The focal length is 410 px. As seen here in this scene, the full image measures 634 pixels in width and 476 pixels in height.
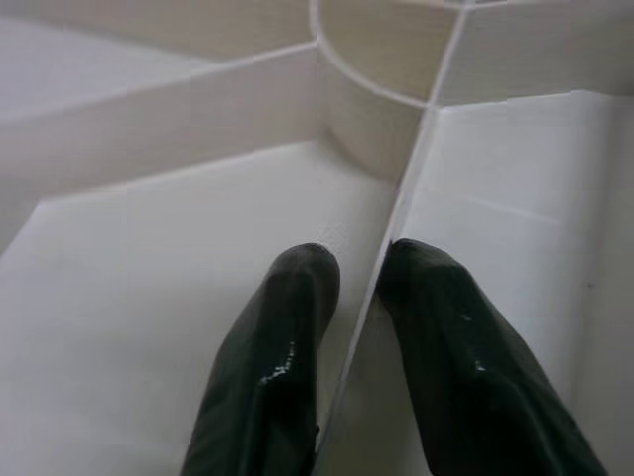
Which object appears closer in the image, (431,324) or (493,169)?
(431,324)

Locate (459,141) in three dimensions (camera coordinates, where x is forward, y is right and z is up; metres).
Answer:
(0.121, 0.041, 0.029)

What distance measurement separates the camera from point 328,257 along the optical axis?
0.294 ft

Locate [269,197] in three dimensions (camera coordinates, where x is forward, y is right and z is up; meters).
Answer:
(0.132, -0.017, 0.013)

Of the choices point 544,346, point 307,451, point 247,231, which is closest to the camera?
point 307,451

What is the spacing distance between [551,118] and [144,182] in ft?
0.454

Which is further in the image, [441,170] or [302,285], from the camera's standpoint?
[441,170]

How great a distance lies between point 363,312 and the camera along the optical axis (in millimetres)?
97

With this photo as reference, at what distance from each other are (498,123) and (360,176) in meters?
0.045

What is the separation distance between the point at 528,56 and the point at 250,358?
11.1 cm

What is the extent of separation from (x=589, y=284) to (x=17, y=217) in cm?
19.0

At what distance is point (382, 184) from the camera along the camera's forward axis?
0.125 m

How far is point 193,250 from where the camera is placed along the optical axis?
0.130 meters

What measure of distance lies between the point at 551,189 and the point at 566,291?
3.0cm

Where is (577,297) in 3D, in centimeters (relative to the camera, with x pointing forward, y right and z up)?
(9.9, 6.3, -1.5)

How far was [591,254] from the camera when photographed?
0.338ft

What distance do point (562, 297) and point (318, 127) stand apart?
0.279ft

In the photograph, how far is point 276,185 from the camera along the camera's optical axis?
132mm

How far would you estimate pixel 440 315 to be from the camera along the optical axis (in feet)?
0.215

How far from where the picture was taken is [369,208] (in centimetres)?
12.3

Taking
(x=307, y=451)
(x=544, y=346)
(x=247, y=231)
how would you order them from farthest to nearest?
(x=247, y=231), (x=544, y=346), (x=307, y=451)

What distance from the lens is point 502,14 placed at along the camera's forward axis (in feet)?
0.334

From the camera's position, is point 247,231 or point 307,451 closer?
point 307,451
